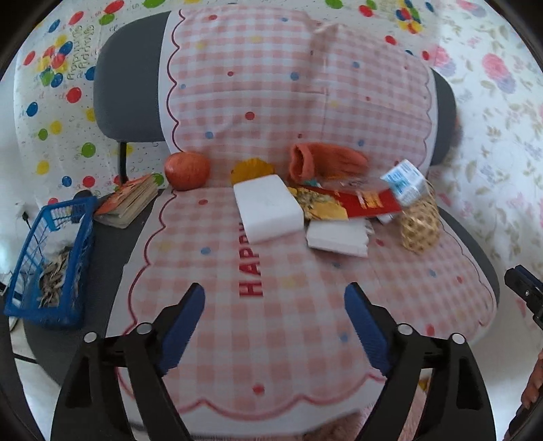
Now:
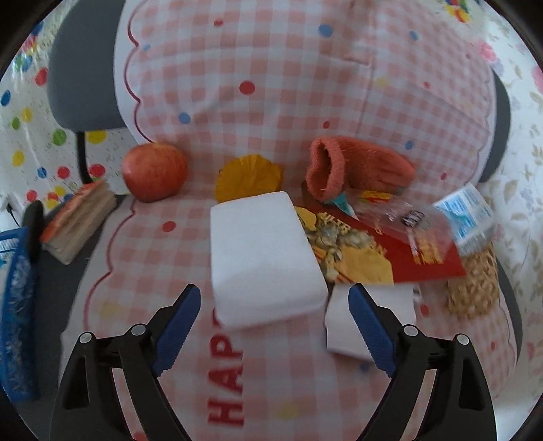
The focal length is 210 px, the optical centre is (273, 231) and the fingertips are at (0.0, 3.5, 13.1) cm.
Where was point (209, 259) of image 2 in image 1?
[235, 211]
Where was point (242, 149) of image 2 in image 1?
[247, 155]
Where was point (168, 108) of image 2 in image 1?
[198, 128]
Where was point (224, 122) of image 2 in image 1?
[235, 138]
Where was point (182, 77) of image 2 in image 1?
[208, 108]
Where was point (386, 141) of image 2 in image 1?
[343, 142]
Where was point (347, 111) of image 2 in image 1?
[313, 125]
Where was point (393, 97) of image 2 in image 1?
[343, 111]
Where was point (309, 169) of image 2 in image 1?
[290, 164]
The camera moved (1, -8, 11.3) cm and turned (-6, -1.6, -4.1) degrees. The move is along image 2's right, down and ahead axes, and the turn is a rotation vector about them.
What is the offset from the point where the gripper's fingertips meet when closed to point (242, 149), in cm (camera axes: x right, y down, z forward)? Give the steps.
Match in image 1: (247, 155)
Lens distortion: too large to triangulate
Depth ≈ 22.4 cm
Right of the camera ≈ -3.5 cm
Down from the camera ≈ -9.3 cm
From the fingertips = (right, down, depth) - fingertips = (-3.5, -9.3, 22.4) - (0.0, 3.5, 13.1) = (-3.5, -12.8, 9.3) cm
Between the fingers? no
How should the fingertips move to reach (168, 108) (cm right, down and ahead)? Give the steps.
Match in image 1: (198, 128)
Lens distortion: too large to triangulate
Depth ≈ 17.9 cm
Right of the camera ≈ -11.4 cm
Down from the camera ≈ -13.3 cm
From the fingertips = (right, down, depth) - fingertips = (-11.4, -13.3, 17.9) - (0.0, 3.5, 13.1) = (-11.4, -16.8, 4.8) cm
Between the fingers? no
